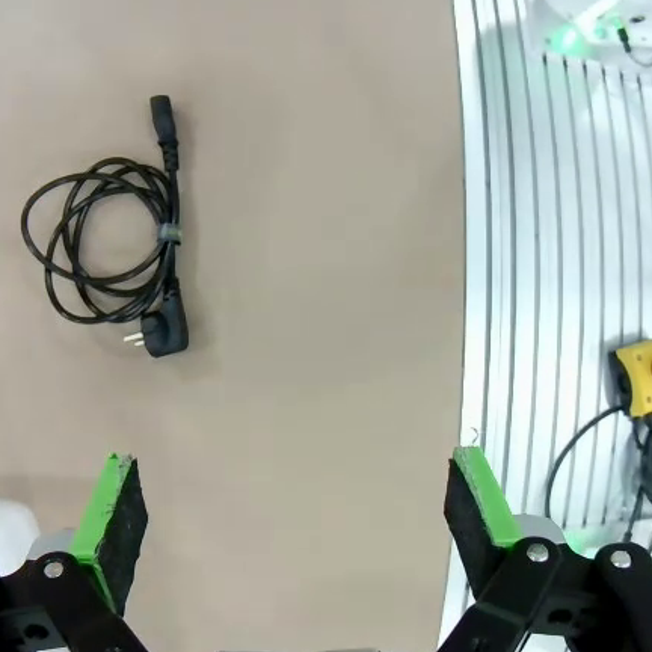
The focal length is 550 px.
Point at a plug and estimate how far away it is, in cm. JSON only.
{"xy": [165, 334], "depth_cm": 40.7}
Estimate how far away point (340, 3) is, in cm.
43.8
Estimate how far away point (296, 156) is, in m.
0.44
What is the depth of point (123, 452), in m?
0.43
